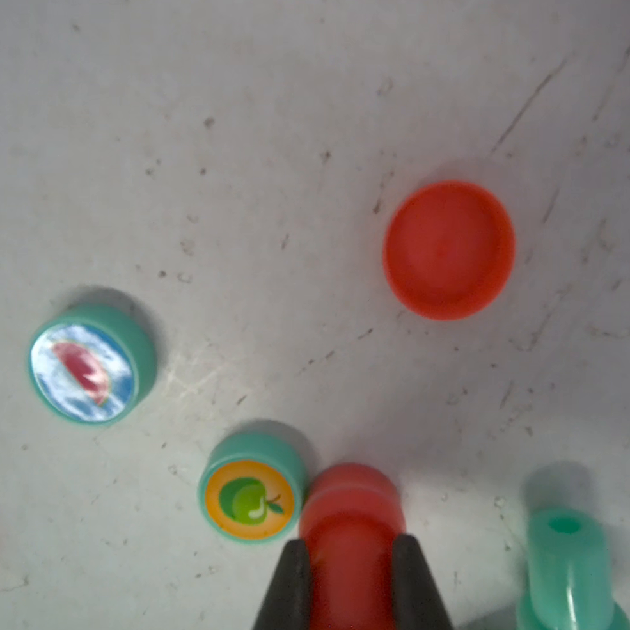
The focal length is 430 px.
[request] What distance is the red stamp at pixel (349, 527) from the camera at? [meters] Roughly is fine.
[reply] The red stamp at pixel (349, 527) sits about 0.09 meters away.
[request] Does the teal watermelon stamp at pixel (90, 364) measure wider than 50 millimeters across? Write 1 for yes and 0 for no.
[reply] 0
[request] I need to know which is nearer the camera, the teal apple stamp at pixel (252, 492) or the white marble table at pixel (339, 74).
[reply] Should be the white marble table.
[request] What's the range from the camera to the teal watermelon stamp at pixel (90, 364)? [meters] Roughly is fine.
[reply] About 0.10 meters.
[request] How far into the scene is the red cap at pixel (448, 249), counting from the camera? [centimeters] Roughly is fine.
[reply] Estimated at 9 centimeters.
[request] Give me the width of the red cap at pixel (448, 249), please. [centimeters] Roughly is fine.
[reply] Somewhere near 3 centimeters.
